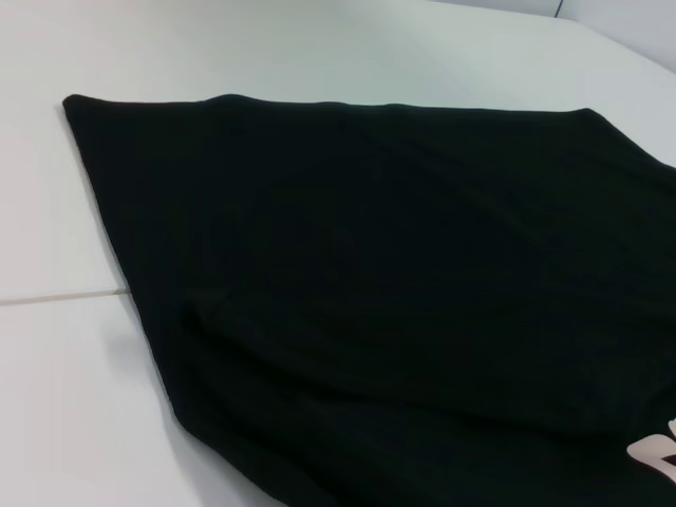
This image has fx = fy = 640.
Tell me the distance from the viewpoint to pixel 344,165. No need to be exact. Roughly 46 centimeters
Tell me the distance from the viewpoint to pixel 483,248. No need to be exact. Roughly 42 centimeters
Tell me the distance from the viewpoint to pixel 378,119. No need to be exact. Roughly 54 centimeters
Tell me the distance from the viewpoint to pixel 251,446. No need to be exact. Roughly 25 centimeters
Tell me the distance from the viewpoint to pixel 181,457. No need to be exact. Roughly 24 centimeters
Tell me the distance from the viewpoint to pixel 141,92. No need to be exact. Roughly 48 centimeters
